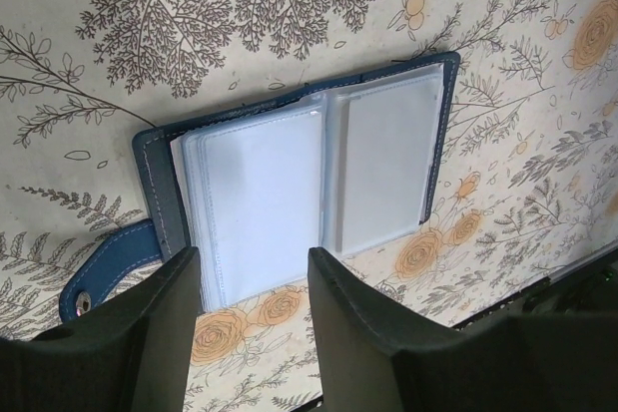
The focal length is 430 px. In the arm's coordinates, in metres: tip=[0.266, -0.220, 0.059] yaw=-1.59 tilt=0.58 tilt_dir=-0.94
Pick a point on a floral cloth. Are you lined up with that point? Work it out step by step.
Floral cloth: pixel (22, 54)
Going straight down, the gripper lands at: (215, 200)
Error right in the picture: about -0.056 m
Error up in the picture: about 0.063 m
Picture right, in the arm's axes = (cos(yaw), sin(yaw)) = (cos(-1.59), sin(-1.59)) = (-0.019, -1.000)
Picture up, in the arm's axes = (-sin(yaw), cos(yaw)) = (1.000, -0.019)
Move = error right * picture right + error up * picture up = -0.056 * (-0.019, -1.000) + 0.063 * (1.000, -0.019) = (0.064, 0.055) m
New position = tip + move = (0.266, -0.220) + (0.064, 0.055) = (0.330, -0.165) m
Distance to move = sqrt(0.064^2 + 0.055^2) = 0.084 m
Lined up (within 0.02 m)? 0.084 >= 0.02, so no
